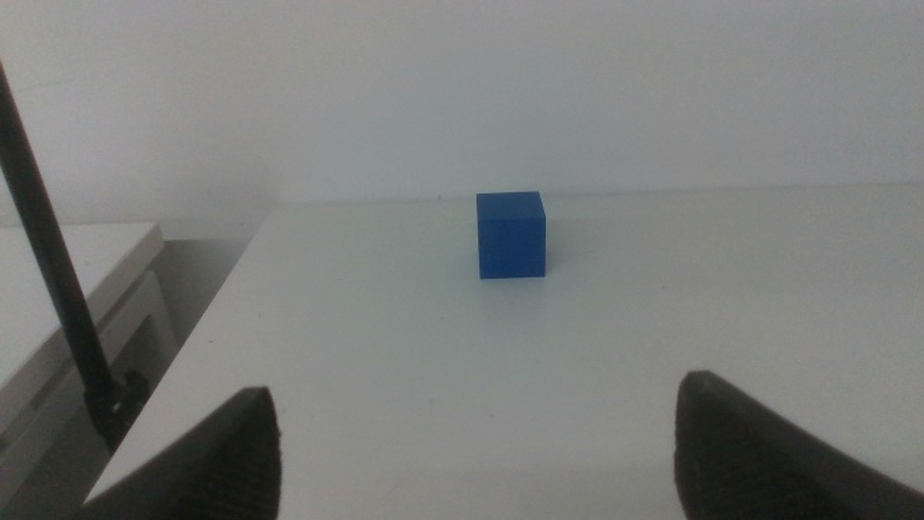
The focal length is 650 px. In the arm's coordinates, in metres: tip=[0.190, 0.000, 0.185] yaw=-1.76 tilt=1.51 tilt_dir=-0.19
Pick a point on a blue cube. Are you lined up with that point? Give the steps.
Blue cube: pixel (511, 214)
Spot straight below the gripper: below the picture
Offset right in the picture ≈ 0.031 m
Offset up in the picture ≈ 0.358 m
Picture right, in the arm's axes = (cos(yaw), sin(yaw)) = (cos(-1.76), sin(-1.76)) = (-0.188, -0.982)
Picture up, in the arm's axes = (-sin(yaw), cos(yaw)) = (0.982, -0.188)
Move = offset right · picture right + offset up · picture up = 0.031 · (-0.188, -0.982) + 0.358 · (0.982, -0.188) = (0.346, -0.098) m
Target = tip + move = (0.190, 0.000) + (0.346, -0.098) = (0.536, -0.098) m
Distance to move = √(0.346² + (-0.098)²) = 0.360 m
Lined up (within 0.02 m)? 0.360 ≥ 0.02, so no
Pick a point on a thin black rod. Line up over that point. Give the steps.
Thin black rod: pixel (18, 159)
Spot straight below the gripper: below the picture
Offset right in the picture ≈ -0.287 m
Offset up in the picture ≈ 0.315 m
Picture right, in the arm's axes = (cos(yaw), sin(yaw)) = (cos(-1.76), sin(-1.76)) = (-0.188, -0.982)
Picture up, in the arm's axes = (-sin(yaw), cos(yaw)) = (0.982, -0.188)
Move = offset right · picture right + offset up · picture up = -0.287 · (-0.188, -0.982) + 0.315 · (0.982, -0.188) = (0.363, 0.223) m
Target = tip + move = (0.190, 0.000) + (0.363, 0.223) = (0.553, 0.223) m
Distance to move = √(0.363² + 0.223²) = 0.426 m
Lined up before the move (within 0.02 m)? 0.426 ≥ 0.02, so no
